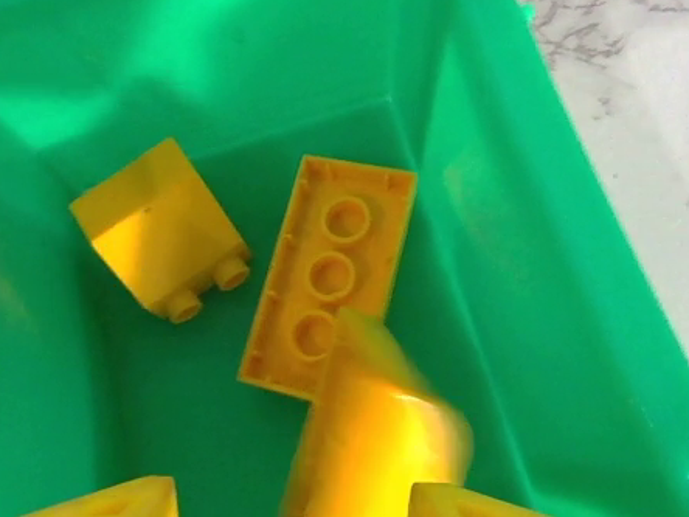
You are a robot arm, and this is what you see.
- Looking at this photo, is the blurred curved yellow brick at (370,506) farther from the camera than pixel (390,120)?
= No.
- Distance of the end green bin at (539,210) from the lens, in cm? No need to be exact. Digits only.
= 10
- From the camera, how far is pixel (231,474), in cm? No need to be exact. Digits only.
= 16
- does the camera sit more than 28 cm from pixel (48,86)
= No.
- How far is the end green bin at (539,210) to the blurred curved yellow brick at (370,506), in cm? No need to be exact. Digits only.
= 6
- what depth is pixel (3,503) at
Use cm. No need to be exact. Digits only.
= 10
